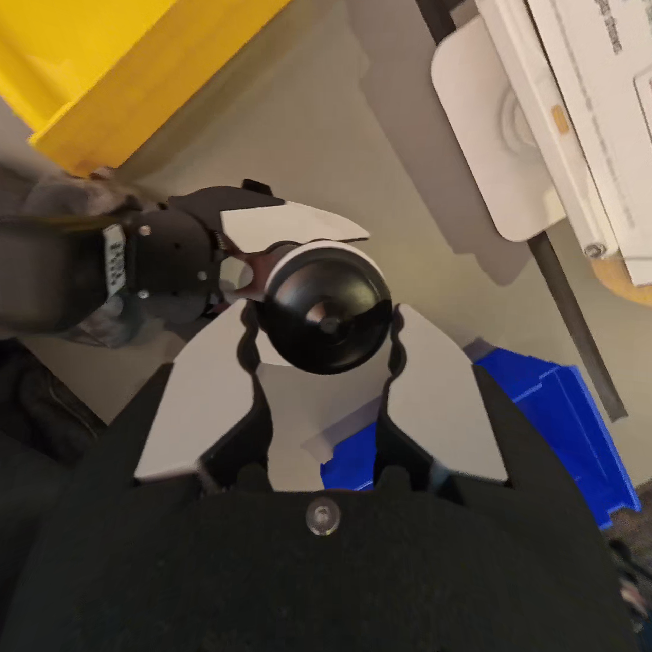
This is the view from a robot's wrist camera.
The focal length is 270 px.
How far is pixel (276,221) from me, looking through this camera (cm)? 16.9cm.
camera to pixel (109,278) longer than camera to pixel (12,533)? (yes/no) No.
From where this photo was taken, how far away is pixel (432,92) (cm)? 29.0cm.
